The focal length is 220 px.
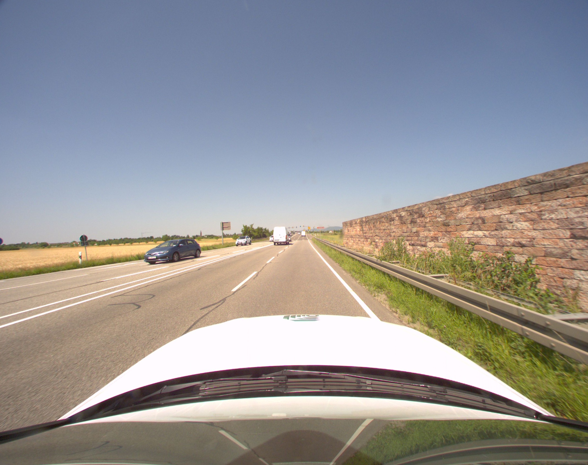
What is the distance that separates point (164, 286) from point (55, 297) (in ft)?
8.32

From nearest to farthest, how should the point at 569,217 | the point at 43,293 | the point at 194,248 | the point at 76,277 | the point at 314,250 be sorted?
1. the point at 569,217
2. the point at 43,293
3. the point at 76,277
4. the point at 194,248
5. the point at 314,250

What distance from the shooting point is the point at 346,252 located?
11269 millimetres

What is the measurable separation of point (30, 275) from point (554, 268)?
69.5 feet

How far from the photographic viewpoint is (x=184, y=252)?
48.9 feet

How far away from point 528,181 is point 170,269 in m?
12.5

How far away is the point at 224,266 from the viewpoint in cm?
1081

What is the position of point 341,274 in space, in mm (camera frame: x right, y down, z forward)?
(1589, 1554, 7971)

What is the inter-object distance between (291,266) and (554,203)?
855 cm

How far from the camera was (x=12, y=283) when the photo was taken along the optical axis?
9647 mm

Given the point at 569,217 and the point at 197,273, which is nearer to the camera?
the point at 569,217

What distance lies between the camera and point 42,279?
10383mm

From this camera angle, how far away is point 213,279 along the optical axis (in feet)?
25.2

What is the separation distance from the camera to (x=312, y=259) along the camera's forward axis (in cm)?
1286

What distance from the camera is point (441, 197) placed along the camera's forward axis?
615cm

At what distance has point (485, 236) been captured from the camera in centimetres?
482

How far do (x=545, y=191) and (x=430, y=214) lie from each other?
2.96 metres

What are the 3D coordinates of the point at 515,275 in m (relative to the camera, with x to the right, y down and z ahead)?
(4.09, 0.81, 4.13)

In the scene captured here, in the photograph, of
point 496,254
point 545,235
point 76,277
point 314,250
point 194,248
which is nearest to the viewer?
point 545,235

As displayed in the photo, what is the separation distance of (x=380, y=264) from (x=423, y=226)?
202 centimetres

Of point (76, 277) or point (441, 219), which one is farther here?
point (76, 277)

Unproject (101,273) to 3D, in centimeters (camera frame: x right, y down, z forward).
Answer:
(-972, 207, 1089)

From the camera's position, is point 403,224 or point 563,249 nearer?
point 563,249
